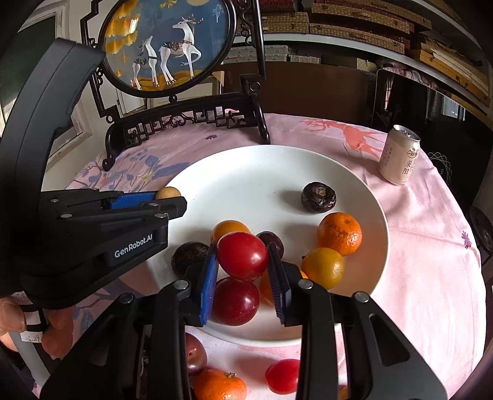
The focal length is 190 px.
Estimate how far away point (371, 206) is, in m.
0.18
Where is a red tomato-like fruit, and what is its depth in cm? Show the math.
Location: (242, 253)
Edges: (216, 252), (268, 258)
Apparent size = √((268 − 216)² + (258 − 252)²) = 52 px
Real size ≈ 2.9 cm
Depth = focal length × real size ÷ apparent size = 190 × 2.9 ÷ 52 = 10.6 cm
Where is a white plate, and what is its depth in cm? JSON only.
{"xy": [254, 185], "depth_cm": 25.6}
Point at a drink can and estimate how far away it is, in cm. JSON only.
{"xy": [401, 149], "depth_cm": 20.8}
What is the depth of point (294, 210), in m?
0.22
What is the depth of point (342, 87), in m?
0.74
